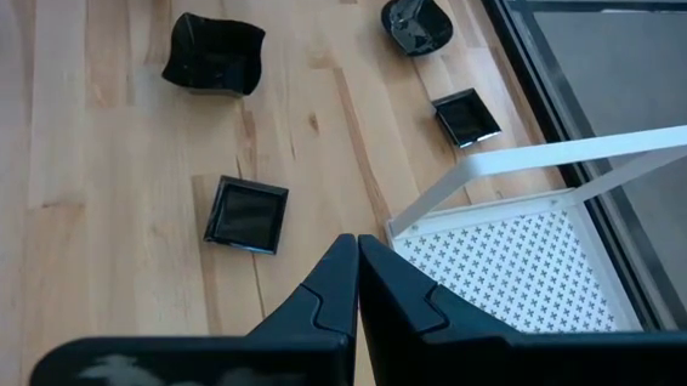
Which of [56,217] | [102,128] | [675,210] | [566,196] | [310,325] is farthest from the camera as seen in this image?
[675,210]

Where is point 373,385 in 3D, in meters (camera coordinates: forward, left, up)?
(0.329, -0.024, -0.159)

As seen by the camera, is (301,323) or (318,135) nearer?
(301,323)

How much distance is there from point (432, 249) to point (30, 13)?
463 mm

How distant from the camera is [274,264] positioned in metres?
0.347

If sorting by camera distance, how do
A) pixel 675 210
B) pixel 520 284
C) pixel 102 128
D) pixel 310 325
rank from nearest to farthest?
pixel 310 325 < pixel 102 128 < pixel 520 284 < pixel 675 210

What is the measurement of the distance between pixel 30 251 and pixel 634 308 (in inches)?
21.85

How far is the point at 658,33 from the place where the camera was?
2.076 metres

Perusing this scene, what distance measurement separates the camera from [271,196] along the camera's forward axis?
1.176ft

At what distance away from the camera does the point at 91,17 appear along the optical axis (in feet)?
1.294

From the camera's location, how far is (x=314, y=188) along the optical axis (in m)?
0.382

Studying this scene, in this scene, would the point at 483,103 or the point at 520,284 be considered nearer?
the point at 520,284

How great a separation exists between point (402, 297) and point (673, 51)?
267.8cm

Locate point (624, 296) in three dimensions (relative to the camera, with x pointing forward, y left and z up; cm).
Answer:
(41.1, -28.5, -10.5)

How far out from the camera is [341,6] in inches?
18.92

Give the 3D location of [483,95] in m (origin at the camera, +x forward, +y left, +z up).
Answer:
(0.480, -0.168, 0.118)

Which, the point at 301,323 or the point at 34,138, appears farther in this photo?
the point at 34,138

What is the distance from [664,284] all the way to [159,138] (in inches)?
73.31

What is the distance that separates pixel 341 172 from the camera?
0.396 meters

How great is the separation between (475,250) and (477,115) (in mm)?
155

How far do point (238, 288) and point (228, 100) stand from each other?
18.8 cm

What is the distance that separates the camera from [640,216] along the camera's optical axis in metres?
1.641

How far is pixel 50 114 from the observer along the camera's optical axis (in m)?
0.347
